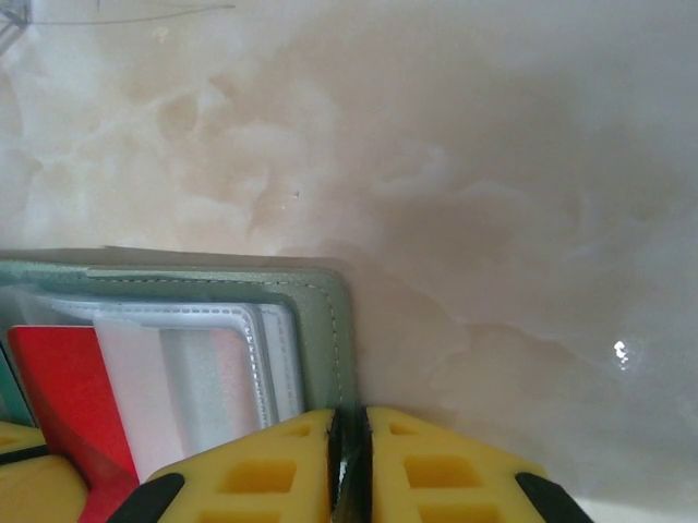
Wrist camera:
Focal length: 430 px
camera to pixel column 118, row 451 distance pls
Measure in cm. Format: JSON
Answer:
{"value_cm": 10}
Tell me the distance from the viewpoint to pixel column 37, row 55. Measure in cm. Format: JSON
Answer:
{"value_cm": 8}
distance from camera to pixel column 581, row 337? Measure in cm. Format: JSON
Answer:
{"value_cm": 7}
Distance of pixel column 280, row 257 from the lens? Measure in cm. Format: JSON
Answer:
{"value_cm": 8}
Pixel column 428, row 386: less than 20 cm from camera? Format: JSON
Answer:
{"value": true}
